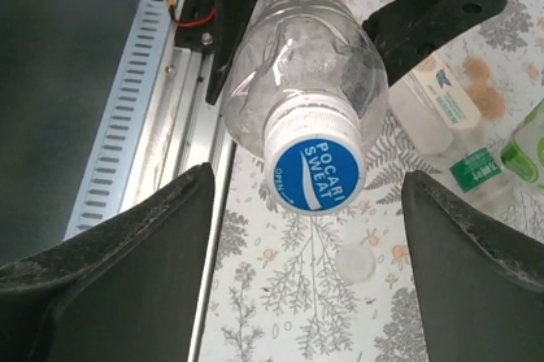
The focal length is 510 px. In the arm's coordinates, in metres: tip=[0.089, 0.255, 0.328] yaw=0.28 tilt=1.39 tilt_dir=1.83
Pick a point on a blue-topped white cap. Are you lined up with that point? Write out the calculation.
Blue-topped white cap: pixel (313, 166)
Spot straight below the gripper: (306, 180)
Gap right in the image ≈ 0.002 m
Gap up in the image ≈ 0.002 m
Image right, in the arm's axes = (cos(yaw), sin(yaw)) = (cos(0.28), sin(0.28)) = (0.961, 0.276)
Image up, in the arm's axes = (-sin(yaw), cos(yaw)) = (-0.276, 0.961)
Move = gap right · image right + gap up · image up = 0.002 · (0.961, 0.276) + 0.002 · (-0.276, 0.961) = (0.001, 0.002) m
Target = tip + move = (0.089, 0.255) + (0.001, 0.002) = (0.090, 0.257) m
Distance to move = √(0.001² + 0.002²) = 0.002 m
Lined up (within 0.02 m)? 0.002 < 0.02, so yes
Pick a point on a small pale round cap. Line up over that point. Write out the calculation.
Small pale round cap: pixel (353, 260)
Spot straight below the gripper: (306, 180)
Gap right in the image ≈ 0.076 m
Gap up in the image ≈ 0.056 m (measured parallel to the ground, though from here the point appears below the landing spot)
Image right, in the arm's axes = (cos(yaw), sin(yaw)) = (cos(0.28), sin(0.28)) = (0.961, 0.276)
Image up, in the arm's axes = (-sin(yaw), cos(yaw)) = (-0.276, 0.961)
Move = gap right · image right + gap up · image up = 0.076 · (0.961, 0.276) + 0.056 · (-0.276, 0.961) = (0.058, 0.075) m
Target = tip + move = (0.089, 0.255) + (0.058, 0.075) = (0.147, 0.330) m
Distance to move = √(0.058² + 0.075²) = 0.095 m
Lined up to begin with (within 0.02 m)? 0.095 ≥ 0.02, so no
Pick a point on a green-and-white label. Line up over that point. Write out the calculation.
Green-and-white label: pixel (477, 169)
Spot straight below the gripper: (306, 180)
Gap right in the image ≈ 0.184 m
Gap up in the image ≈ 0.131 m
Image right, in the arm's axes = (cos(yaw), sin(yaw)) = (cos(0.28), sin(0.28)) = (0.961, 0.276)
Image up, in the arm's axes = (-sin(yaw), cos(yaw)) = (-0.276, 0.961)
Move = gap right · image right + gap up · image up = 0.184 · (0.961, 0.276) + 0.131 · (-0.276, 0.961) = (0.141, 0.177) m
Target = tip + move = (0.089, 0.255) + (0.141, 0.177) = (0.230, 0.432) m
Distance to move = √(0.141² + 0.177²) = 0.226 m
Lined up to begin with (within 0.02 m)? 0.226 ≥ 0.02, so no
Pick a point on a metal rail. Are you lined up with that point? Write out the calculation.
Metal rail: pixel (155, 91)
Spot straight below the gripper: (306, 180)
Gap right in the image ≈ -0.123 m
Gap up in the image ≈ 0.220 m
Image right, in the arm's axes = (cos(yaw), sin(yaw)) = (cos(0.28), sin(0.28)) = (0.961, 0.276)
Image up, in the arm's axes = (-sin(yaw), cos(yaw)) = (-0.276, 0.961)
Move = gap right · image right + gap up · image up = -0.123 · (0.961, 0.276) + 0.220 · (-0.276, 0.961) = (-0.179, 0.177) m
Target = tip + move = (0.089, 0.255) + (-0.179, 0.177) = (-0.090, 0.432) m
Distance to move = √((-0.179)² + 0.177²) = 0.252 m
Lined up (within 0.02 m)? 0.252 ≥ 0.02, so no
